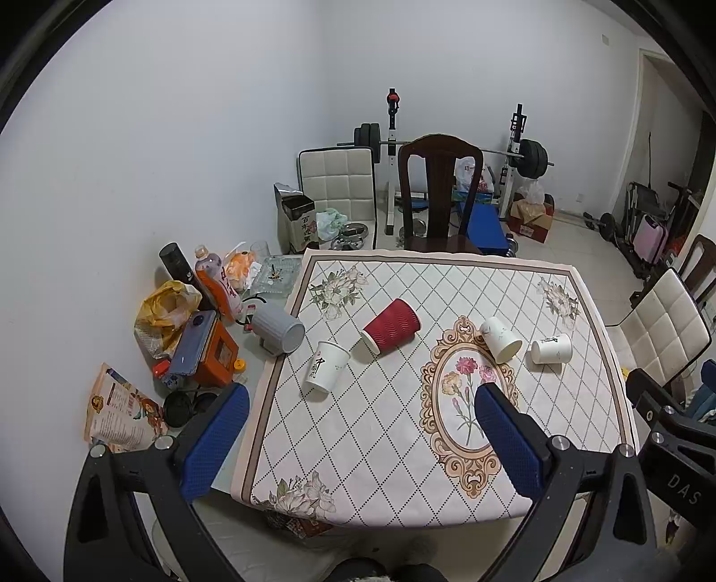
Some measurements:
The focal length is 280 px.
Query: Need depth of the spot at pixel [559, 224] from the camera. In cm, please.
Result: 222.3 cm
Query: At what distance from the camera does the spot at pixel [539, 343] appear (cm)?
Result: 51.8 cm
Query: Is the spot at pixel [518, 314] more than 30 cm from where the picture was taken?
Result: yes
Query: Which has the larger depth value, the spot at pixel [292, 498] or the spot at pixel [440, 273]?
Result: the spot at pixel [440, 273]
